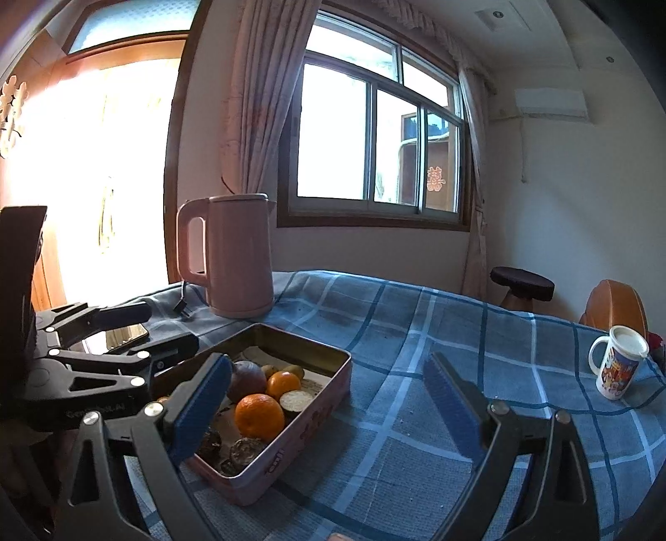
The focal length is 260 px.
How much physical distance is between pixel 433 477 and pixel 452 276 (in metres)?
2.32

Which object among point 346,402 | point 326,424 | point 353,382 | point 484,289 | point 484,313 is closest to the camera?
point 326,424

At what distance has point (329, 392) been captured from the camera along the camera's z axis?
0.762 feet

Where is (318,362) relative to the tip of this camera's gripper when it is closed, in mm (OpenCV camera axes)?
(-10, 62, 185)

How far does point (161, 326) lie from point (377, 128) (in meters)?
1.68

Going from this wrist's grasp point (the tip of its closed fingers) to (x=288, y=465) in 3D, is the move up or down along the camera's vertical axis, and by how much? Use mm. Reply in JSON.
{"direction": "down", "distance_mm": 121}

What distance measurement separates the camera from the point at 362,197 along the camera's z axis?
1560mm

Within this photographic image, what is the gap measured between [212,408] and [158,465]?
0.143ft

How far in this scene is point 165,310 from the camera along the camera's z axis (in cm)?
43.1

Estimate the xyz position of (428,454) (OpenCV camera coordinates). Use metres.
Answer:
(0.097, 0.160, 0.187)

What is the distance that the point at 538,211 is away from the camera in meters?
1.68

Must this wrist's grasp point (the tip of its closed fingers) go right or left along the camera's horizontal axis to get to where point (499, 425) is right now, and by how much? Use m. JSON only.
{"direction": "right", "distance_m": 0.054}

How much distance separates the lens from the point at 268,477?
0.15 m

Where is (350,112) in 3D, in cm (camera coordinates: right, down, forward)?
(16.2, -108.5, 133.0)

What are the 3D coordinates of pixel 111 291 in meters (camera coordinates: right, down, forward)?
(-1.108, 0.036, 0.977)

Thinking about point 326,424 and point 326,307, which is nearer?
point 326,424

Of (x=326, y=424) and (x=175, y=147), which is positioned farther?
(x=175, y=147)

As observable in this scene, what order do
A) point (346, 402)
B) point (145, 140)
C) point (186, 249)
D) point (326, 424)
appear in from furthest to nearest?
point (145, 140), point (186, 249), point (346, 402), point (326, 424)

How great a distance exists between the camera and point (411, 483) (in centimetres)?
15.8

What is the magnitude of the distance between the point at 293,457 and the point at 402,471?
0.10 metres

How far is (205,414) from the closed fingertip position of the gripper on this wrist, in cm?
6.9

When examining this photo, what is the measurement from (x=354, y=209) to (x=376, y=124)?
2.019 feet

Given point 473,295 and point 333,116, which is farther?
point 473,295

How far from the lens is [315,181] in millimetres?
1363

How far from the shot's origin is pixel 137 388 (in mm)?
85

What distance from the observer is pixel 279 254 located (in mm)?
1267

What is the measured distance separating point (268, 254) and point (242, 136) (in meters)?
0.75
